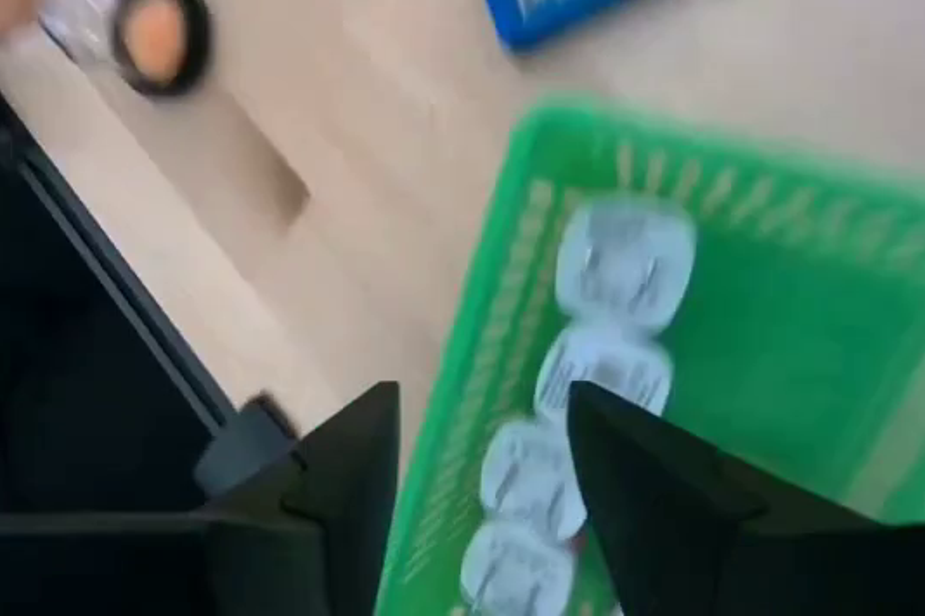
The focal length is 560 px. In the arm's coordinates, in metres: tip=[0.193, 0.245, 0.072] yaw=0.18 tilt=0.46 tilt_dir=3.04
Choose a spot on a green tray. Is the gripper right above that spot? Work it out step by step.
Green tray: at (773, 322)
Where the gripper would land: (564, 319)
Offset right in the image ≈ 0.055 m
Offset up in the image ≈ 0.006 m
Image right, in the arm's axes = (cos(yaw), sin(yaw)) = (cos(0.18), sin(0.18)) = (0.984, 0.179)
Image up, in the arm's axes = (-sin(yaw), cos(yaw)) = (-0.179, 0.984)
Move = offset right × image right + offset up × image up = 0.055 × (0.984, 0.179) + 0.006 × (-0.179, 0.984) = (0.053, 0.016) m
Goal = tip + move = (0.193, 0.245) + (0.053, 0.016) = (0.246, 0.261) m
Distance to move = √(0.053² + 0.016²) = 0.055 m
Lined up (within 0.02 m)? 0.055 ≥ 0.02, so no
